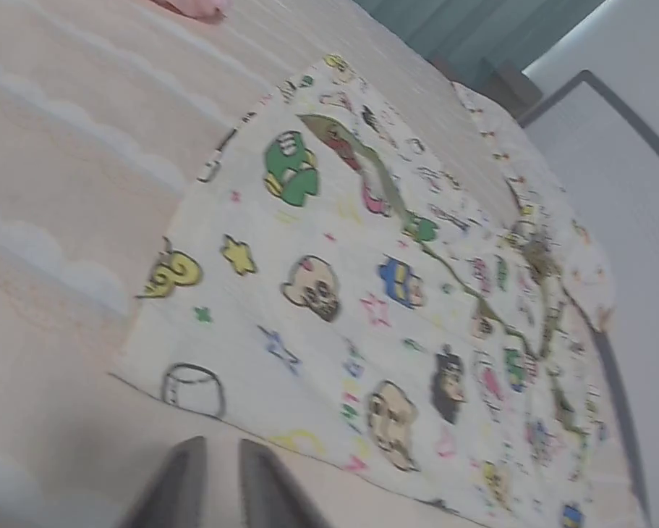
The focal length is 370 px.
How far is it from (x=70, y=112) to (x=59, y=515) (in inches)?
6.85

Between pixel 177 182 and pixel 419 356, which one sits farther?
pixel 419 356

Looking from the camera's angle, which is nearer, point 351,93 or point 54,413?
point 54,413

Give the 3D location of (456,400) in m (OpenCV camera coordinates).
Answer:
(0.092, 0.094, 0.261)

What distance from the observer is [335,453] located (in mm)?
163

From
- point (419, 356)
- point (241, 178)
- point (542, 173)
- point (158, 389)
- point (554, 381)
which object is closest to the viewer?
point (158, 389)

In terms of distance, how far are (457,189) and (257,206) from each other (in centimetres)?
37.4

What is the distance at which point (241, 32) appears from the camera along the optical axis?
0.331m

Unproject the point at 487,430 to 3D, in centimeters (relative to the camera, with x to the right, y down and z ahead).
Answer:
(12.5, 12.4, 27.6)

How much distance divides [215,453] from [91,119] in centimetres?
16.5

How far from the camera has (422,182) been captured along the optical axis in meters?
0.418

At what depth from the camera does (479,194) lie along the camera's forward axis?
2.066 ft

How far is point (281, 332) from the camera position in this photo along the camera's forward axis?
0.568ft

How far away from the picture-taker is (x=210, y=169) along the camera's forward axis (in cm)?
19.5

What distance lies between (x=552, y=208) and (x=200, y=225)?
2.731ft

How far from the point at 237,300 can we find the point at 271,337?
0.076 ft

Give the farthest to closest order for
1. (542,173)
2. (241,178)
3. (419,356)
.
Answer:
(542,173) > (419,356) > (241,178)

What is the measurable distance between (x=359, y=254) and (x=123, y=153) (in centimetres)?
16.0

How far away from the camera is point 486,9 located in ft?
4.634

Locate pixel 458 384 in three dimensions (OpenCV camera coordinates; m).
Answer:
(0.097, 0.087, 0.274)

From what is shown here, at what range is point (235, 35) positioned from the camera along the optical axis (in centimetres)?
31.8

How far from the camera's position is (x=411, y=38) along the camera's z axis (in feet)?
4.953

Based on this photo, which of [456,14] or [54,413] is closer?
[54,413]
